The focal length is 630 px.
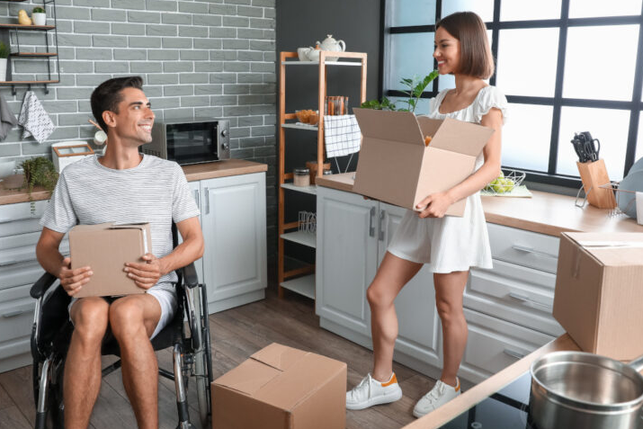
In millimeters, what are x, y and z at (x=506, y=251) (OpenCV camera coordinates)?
(761, 151, 2576)

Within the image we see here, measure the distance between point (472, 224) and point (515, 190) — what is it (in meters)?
0.78

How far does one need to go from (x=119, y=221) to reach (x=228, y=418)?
82 centimetres

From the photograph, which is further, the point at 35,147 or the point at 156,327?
the point at 35,147

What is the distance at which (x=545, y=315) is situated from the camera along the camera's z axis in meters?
2.49

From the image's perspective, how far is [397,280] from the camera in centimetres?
247

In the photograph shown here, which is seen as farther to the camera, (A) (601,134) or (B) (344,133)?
(B) (344,133)

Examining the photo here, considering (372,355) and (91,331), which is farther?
(372,355)

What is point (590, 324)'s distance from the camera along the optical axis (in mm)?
1105

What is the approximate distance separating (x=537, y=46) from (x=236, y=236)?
1.95 m

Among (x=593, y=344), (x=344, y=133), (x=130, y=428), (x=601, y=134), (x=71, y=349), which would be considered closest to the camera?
(x=593, y=344)

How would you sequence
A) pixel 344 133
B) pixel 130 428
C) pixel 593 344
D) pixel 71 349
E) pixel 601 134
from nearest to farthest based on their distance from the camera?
pixel 593 344
pixel 71 349
pixel 130 428
pixel 601 134
pixel 344 133

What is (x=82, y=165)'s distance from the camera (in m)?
2.32

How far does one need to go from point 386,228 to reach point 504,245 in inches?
24.5

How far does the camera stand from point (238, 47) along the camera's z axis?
4191 millimetres

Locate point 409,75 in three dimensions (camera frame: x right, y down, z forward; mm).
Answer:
(539, -853, 3831)

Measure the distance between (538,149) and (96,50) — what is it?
250 cm

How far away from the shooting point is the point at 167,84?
3.90 meters

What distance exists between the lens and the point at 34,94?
11.0 feet

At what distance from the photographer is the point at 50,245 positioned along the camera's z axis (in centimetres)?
225

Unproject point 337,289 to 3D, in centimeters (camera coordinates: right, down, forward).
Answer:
(9, 39, 333)

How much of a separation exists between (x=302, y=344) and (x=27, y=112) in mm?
1898

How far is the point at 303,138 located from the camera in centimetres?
427
